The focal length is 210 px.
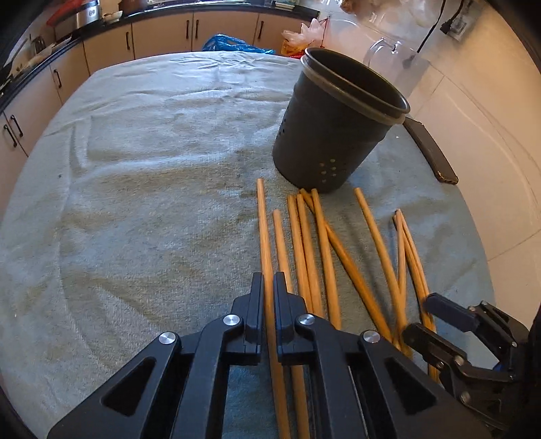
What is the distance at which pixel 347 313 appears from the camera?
5.24 inches

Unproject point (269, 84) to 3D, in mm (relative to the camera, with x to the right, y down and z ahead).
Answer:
(1, -206, 254)

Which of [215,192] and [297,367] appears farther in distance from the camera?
[215,192]

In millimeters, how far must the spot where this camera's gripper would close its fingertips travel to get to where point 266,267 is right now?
8

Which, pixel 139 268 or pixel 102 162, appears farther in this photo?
pixel 102 162

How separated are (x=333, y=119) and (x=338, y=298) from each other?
0.394 ft

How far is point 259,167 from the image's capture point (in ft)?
0.57

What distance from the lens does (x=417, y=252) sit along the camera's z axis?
17.3cm

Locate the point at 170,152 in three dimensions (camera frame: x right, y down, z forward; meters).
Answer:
(-0.088, -0.065, 0.164)

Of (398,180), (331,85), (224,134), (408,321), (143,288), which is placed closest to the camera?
(331,85)

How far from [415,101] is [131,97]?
695 mm

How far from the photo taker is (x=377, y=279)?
150mm

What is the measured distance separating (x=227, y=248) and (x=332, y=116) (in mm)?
108

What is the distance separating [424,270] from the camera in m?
0.17

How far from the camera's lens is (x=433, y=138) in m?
0.40

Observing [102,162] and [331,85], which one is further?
[102,162]

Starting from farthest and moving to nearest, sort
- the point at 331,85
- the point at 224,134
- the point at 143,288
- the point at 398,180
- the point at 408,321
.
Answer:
1. the point at 398,180
2. the point at 224,134
3. the point at 408,321
4. the point at 143,288
5. the point at 331,85

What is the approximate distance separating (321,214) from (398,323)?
0.10 meters

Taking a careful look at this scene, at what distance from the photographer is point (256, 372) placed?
10.5cm

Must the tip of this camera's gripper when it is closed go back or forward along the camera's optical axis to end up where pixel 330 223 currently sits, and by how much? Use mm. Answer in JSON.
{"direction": "forward", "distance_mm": 35}

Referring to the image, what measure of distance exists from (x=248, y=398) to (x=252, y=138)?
0.702ft

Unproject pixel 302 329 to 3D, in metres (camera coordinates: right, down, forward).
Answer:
(0.013, 0.041, 0.074)

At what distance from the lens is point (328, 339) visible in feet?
0.22

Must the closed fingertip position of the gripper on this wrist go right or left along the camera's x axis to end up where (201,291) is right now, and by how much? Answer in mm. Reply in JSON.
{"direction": "left", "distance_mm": 42}

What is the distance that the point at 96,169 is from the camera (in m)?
0.14

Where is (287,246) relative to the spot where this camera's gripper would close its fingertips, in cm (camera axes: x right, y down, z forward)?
(1.4, -2.0, 1.7)

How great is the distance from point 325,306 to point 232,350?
0.09m
